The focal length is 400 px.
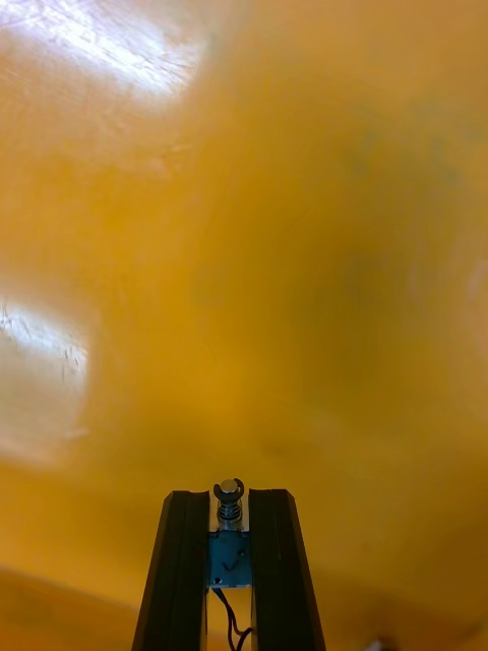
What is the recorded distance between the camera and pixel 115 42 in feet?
0.254

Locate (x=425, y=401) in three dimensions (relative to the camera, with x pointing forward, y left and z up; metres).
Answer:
(0.111, -0.054, -0.024)

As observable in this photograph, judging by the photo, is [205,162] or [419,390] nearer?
[205,162]

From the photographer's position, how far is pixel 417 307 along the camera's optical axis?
100 millimetres

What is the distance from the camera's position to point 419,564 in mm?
140

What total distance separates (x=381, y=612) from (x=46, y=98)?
0.198 metres

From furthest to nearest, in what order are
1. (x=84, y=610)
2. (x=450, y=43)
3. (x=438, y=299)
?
1. (x=84, y=610)
2. (x=438, y=299)
3. (x=450, y=43)

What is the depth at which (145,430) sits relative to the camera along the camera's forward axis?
117mm

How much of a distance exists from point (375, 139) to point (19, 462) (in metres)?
0.134

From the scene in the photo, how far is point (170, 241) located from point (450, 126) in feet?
0.216

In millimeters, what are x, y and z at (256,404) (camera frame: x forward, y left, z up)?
(113, -6, -25)

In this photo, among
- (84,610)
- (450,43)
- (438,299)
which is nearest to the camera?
(450,43)

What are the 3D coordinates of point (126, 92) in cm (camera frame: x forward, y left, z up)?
(8.1, 2.2, 4.6)

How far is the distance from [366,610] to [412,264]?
0.137m

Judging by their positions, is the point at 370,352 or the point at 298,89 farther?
the point at 370,352

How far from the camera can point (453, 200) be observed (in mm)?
90

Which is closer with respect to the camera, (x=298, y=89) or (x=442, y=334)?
(x=298, y=89)

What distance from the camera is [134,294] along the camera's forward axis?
10.0 centimetres

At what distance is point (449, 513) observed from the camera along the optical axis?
12.9 centimetres

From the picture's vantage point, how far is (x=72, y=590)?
5.80 inches

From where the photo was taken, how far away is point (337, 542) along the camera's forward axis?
136mm

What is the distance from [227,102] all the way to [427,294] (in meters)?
0.065

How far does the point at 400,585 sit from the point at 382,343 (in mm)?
102
